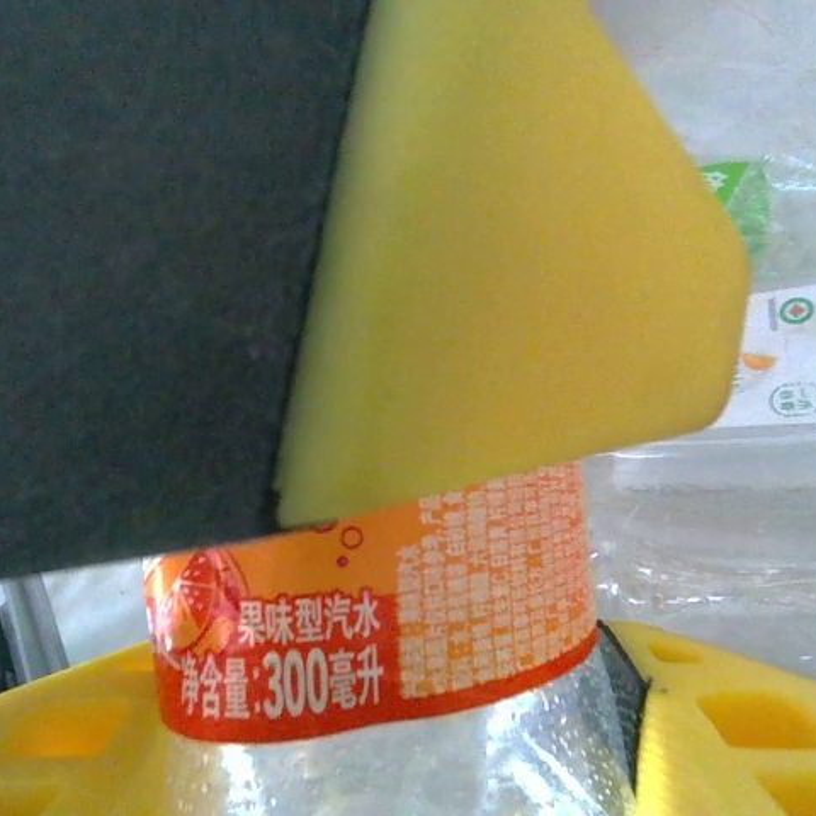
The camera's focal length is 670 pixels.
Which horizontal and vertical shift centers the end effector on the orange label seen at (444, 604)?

Move the gripper 0.003 m to the right and 0.028 m up.

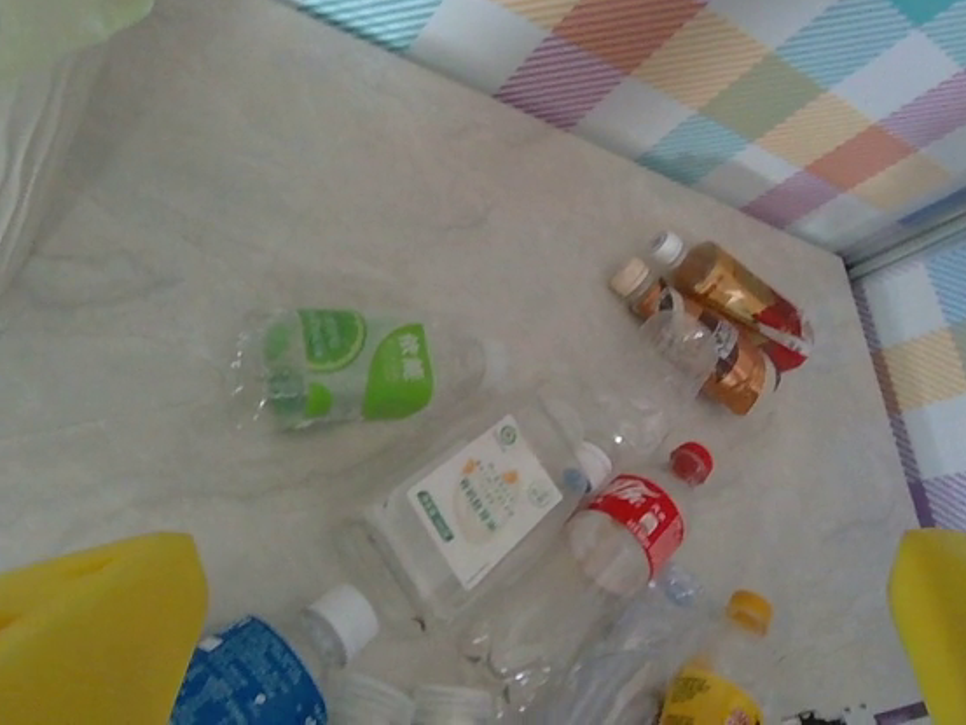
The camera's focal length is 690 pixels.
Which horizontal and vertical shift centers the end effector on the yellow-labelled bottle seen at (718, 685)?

Move the gripper 0.110 m to the right and 0.323 m down.

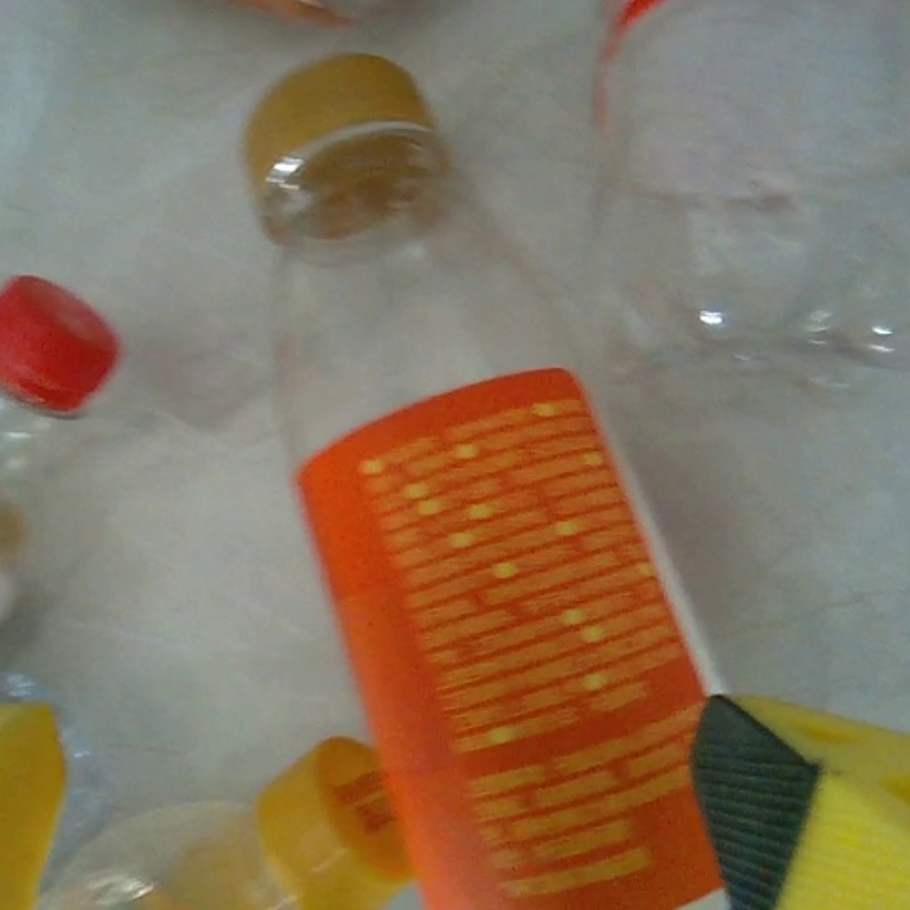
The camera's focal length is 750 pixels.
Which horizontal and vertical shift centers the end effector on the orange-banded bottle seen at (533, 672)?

Move the gripper 0.022 m to the right and 0.000 m up.

